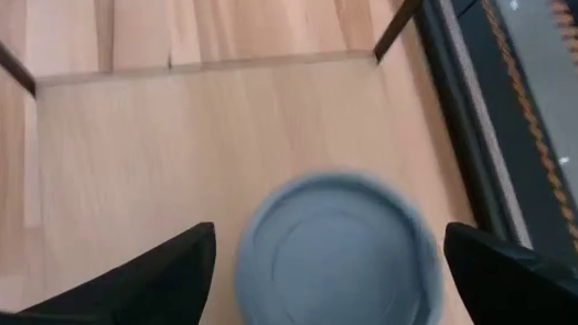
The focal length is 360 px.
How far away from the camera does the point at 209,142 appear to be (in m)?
0.20

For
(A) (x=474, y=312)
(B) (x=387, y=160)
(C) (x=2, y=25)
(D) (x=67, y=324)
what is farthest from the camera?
(C) (x=2, y=25)

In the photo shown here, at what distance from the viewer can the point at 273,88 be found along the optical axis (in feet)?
0.72

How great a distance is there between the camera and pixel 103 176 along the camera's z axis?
0.19 meters

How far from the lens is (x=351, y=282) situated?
0.370 ft

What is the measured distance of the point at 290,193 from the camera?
0.12 metres

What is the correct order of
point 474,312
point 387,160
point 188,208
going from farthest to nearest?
point 387,160, point 188,208, point 474,312

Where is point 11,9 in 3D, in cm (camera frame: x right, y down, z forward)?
(-19.4, -10.7, 25.9)

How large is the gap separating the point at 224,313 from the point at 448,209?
0.17 metres

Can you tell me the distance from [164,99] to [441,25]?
0.757 feet

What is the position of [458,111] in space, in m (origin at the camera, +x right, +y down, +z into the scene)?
(0.131, -0.039, 0.272)

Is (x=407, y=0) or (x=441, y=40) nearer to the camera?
(x=407, y=0)

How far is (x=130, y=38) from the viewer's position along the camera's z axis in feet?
0.87

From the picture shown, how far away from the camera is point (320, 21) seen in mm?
296

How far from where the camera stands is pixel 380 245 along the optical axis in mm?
117

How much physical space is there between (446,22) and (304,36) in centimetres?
12.0

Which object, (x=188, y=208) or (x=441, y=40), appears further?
(x=441, y=40)

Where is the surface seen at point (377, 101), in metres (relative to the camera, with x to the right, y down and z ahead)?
(0.058, -0.039, 0.231)

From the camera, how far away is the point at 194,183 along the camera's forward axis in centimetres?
19.4

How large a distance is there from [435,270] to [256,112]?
136mm

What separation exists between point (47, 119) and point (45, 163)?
2.5 centimetres

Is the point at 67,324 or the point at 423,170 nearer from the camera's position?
the point at 67,324

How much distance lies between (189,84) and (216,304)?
0.12 meters
